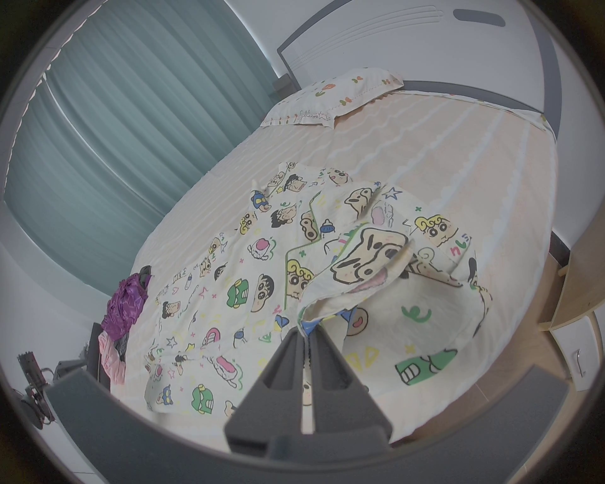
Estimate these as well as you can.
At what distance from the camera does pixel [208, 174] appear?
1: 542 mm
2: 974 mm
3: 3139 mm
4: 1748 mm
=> 2
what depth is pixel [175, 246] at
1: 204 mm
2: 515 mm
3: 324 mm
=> 2
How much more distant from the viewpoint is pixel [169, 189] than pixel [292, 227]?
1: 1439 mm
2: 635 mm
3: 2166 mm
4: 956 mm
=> 4
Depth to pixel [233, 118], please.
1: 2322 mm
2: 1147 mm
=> 2
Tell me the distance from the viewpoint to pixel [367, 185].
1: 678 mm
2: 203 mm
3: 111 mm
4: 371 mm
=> 2
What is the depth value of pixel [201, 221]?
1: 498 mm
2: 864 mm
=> 1
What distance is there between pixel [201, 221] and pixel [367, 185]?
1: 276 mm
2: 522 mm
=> 2
